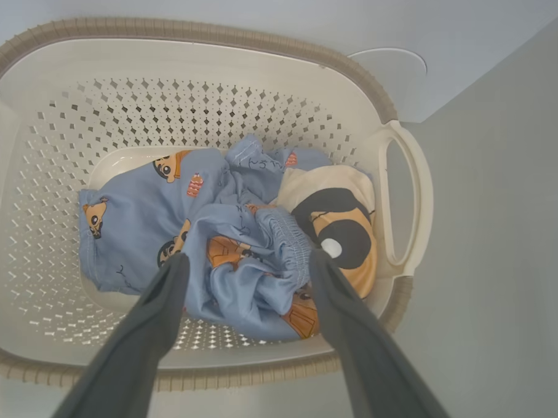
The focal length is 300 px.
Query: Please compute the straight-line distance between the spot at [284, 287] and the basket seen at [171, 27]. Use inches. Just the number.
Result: 7.2
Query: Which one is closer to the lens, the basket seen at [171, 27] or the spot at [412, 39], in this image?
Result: basket seen at [171, 27]
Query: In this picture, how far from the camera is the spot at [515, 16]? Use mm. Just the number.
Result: 207
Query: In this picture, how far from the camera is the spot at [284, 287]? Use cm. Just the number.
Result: 18.2
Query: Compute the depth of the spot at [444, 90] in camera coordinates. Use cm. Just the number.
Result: 29.5
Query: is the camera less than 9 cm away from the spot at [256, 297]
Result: no
